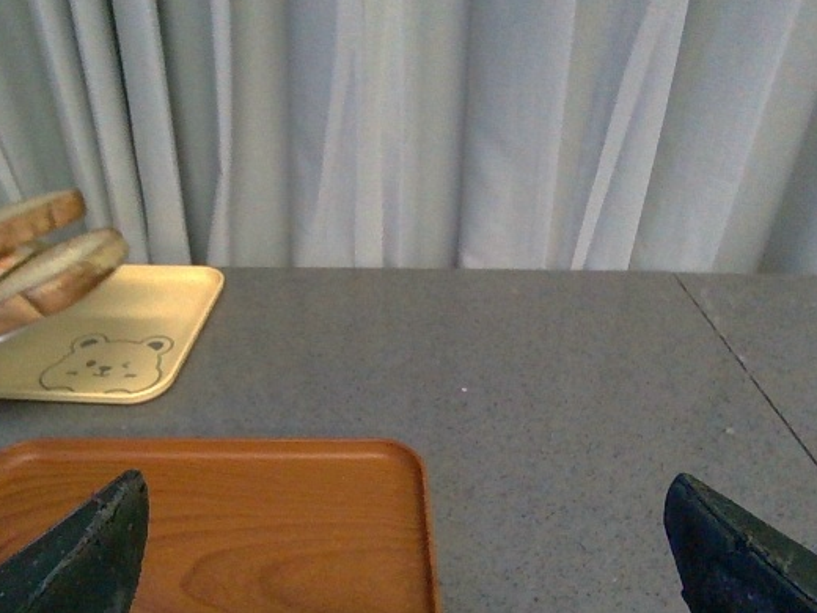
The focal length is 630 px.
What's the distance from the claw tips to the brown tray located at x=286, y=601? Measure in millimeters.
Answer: roughly 279 millimeters
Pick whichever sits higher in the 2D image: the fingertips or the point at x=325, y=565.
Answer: the fingertips
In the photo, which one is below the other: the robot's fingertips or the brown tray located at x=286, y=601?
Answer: the brown tray located at x=286, y=601
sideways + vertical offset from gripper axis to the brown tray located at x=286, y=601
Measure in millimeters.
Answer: 47 millimeters to the left / 227 millimeters down
